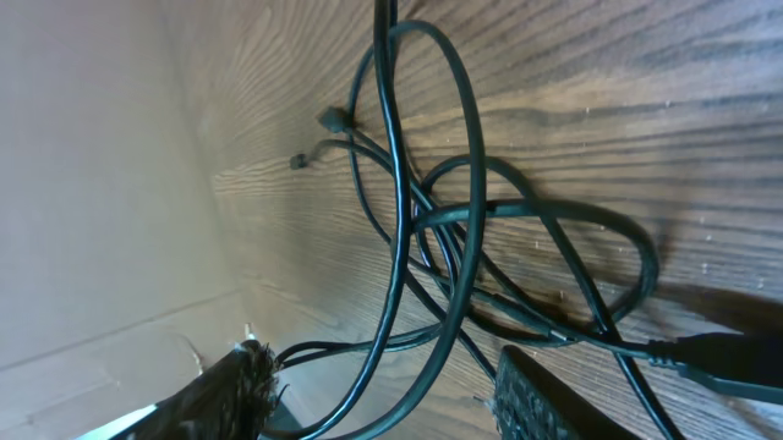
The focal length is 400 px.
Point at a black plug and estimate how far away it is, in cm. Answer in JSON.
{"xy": [727, 361], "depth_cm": 11.6}
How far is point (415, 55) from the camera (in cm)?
20.1
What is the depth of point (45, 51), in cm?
61.6
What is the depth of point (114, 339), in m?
0.67
